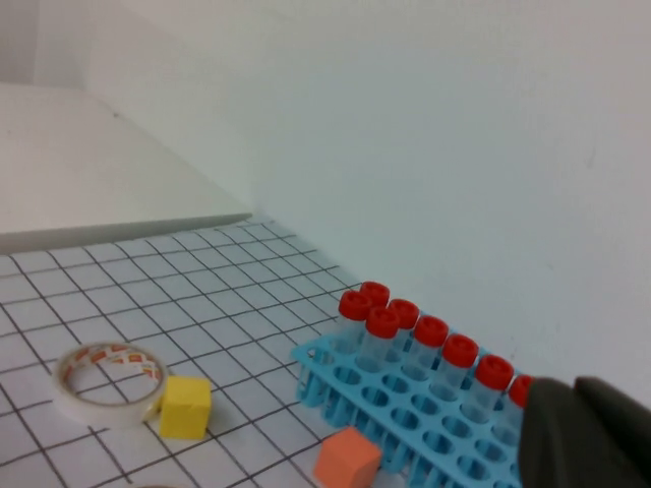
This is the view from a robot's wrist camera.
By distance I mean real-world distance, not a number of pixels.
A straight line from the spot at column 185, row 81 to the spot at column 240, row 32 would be 16.8 cm long.
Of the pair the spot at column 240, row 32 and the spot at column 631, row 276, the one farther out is the spot at column 240, row 32.
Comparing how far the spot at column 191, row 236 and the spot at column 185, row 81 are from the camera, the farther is the spot at column 185, row 81.
